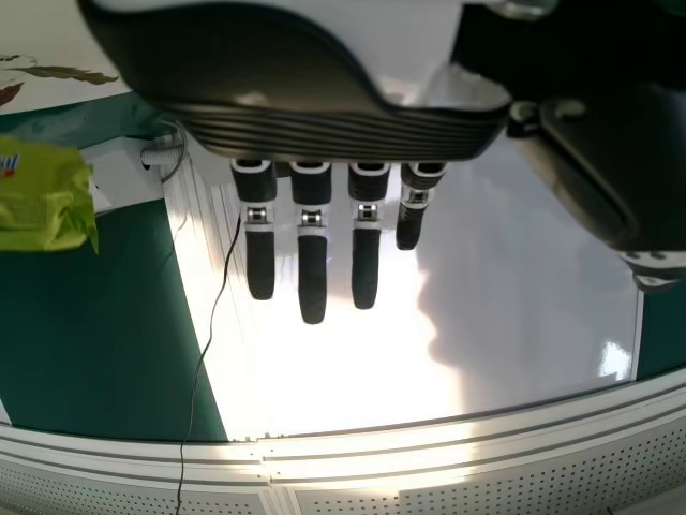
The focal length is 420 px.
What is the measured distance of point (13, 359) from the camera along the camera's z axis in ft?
2.056

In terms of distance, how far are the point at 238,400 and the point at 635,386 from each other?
65.9cm

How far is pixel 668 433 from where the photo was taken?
60.5 centimetres

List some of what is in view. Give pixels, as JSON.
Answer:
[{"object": "packet", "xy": [43, 197]}]

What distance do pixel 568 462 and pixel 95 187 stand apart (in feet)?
2.850

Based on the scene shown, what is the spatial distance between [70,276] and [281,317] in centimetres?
36.0

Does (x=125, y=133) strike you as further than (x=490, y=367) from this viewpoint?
No

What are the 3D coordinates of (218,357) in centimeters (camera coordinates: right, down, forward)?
(-20.3, 17.0, 59.8)

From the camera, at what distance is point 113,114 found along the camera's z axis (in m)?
0.464

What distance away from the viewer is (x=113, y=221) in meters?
0.560

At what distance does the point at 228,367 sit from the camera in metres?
0.600

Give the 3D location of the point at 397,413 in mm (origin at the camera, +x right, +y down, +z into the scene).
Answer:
(68, 257, 604)

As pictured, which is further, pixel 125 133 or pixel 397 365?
pixel 397 365

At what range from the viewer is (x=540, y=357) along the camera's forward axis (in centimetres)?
58.2

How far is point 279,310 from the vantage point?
578 millimetres

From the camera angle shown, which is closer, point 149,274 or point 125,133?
point 125,133

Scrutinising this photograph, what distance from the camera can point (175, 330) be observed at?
592 mm

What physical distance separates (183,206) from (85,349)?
0.323m
